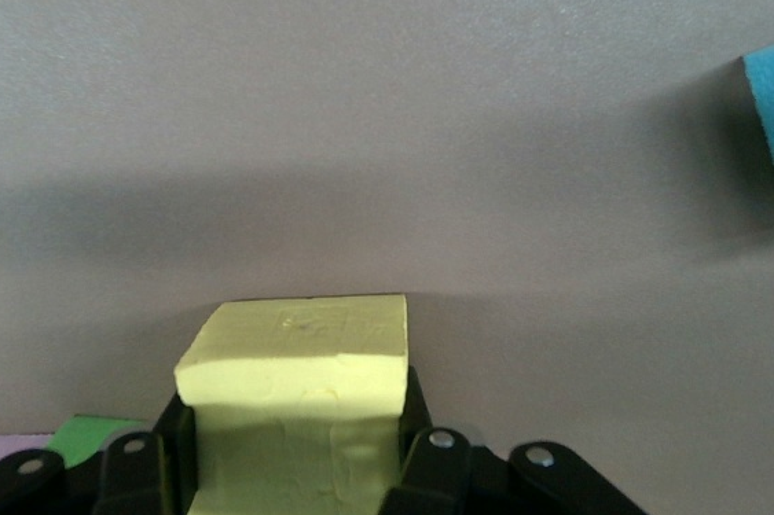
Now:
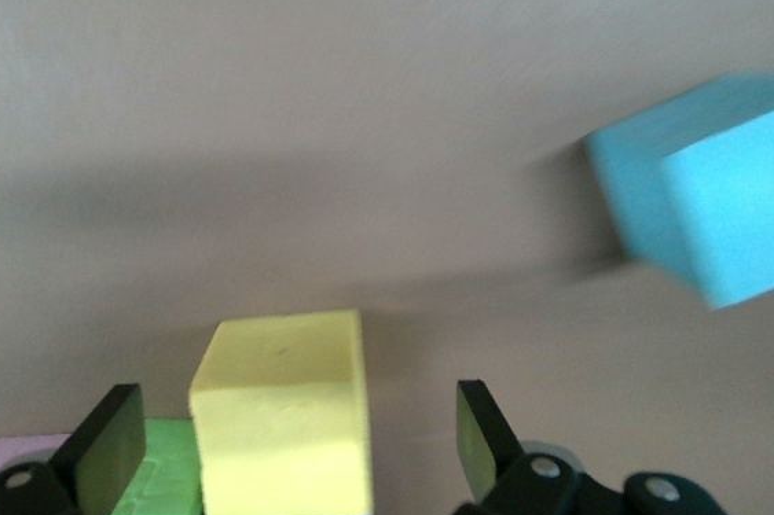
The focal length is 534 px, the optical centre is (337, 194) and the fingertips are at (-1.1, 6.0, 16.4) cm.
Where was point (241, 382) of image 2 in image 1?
[247, 354]
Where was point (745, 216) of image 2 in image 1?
out of view
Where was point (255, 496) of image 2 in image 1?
out of view
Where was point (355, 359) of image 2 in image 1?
[404, 336]
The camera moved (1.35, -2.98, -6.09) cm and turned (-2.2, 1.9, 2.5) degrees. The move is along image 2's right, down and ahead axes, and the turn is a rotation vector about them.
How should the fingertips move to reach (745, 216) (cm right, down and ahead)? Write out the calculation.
Match in image 1: out of view, so can't triangulate
Estimated depth ≈ 17.7 cm
Right of the camera ≈ 13.7 cm
Down from the camera ≈ 0.7 cm
Offset = (right, down, depth) - fingertips = (13.7, 0.7, 17.7) - (-1.1, 6.0, 16.4) = (14.8, -5.3, 1.3) cm
Between the fingers? no
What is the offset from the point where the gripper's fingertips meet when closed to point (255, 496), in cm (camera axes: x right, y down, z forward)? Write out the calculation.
Match in image 1: out of view, so can't triangulate
Estimated depth ≈ 19.0 cm
Right of the camera ≈ -3.0 cm
Down from the camera ≈ 10.9 cm
Offset = (right, down, depth) - fingertips = (-3.0, 10.9, 19.0) - (-1.1, 6.0, 16.4) = (-1.9, 4.9, 2.6) cm
Between the fingers? no
